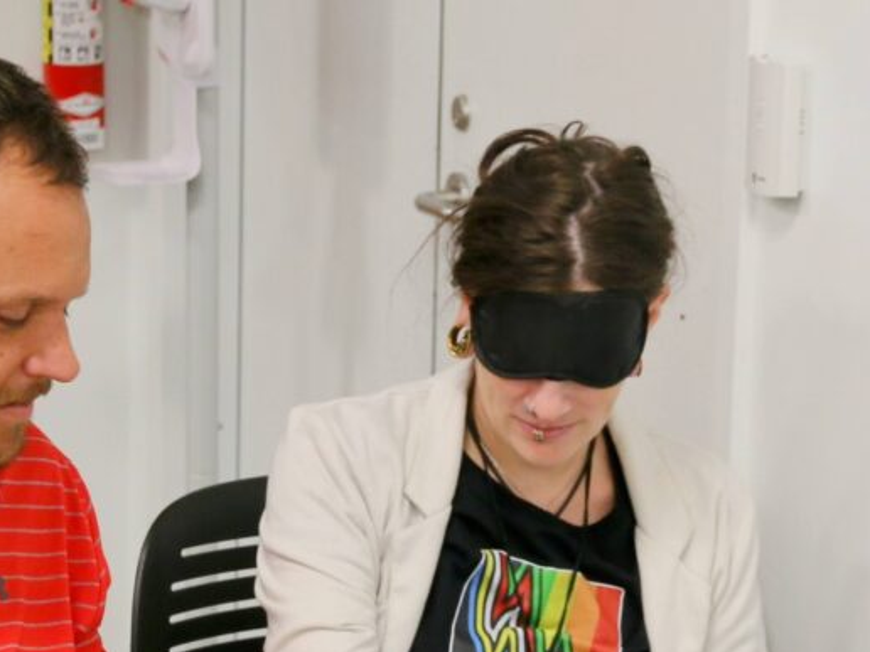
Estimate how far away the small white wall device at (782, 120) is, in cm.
234.2
